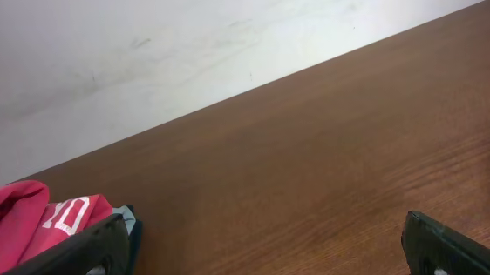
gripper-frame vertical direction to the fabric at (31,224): down
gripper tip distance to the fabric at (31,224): 235 millimetres
